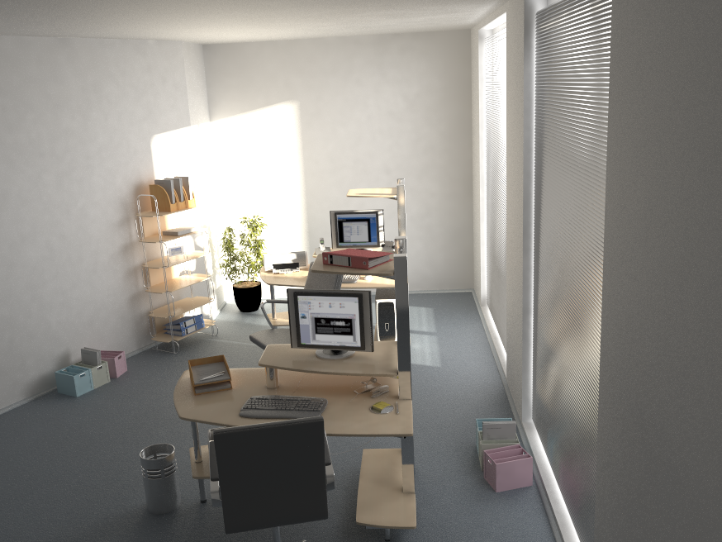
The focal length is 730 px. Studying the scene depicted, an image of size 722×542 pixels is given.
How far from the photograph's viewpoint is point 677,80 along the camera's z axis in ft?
6.85

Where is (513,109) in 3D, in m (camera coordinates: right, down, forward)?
(1.08, -1.14, 5.19)

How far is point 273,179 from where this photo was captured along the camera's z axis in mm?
8583

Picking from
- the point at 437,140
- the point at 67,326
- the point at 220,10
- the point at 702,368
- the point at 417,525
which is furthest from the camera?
the point at 437,140

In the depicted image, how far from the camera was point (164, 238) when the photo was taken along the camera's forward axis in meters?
7.06

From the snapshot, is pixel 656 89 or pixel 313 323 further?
pixel 313 323

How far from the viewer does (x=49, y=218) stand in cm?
629

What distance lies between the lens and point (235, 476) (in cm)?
331

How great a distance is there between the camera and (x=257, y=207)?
8.68 metres

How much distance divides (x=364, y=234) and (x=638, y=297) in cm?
463

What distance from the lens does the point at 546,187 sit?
174 inches

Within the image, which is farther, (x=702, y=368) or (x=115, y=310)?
(x=115, y=310)

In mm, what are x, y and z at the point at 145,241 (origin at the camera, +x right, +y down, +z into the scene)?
(-2046, -279, 6954)

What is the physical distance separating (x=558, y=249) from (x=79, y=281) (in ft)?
14.5

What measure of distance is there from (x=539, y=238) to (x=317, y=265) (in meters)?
1.49

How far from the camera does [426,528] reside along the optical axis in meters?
4.18

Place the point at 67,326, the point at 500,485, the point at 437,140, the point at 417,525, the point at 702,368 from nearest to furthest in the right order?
the point at 702,368 < the point at 417,525 < the point at 500,485 < the point at 67,326 < the point at 437,140

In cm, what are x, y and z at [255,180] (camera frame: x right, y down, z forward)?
(-124, -106, 860)

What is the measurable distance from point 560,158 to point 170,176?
4.63 m

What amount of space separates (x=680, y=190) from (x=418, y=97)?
6.41 meters

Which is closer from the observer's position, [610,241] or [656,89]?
[656,89]

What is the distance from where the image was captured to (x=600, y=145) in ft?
10.4

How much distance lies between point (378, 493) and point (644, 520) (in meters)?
2.03
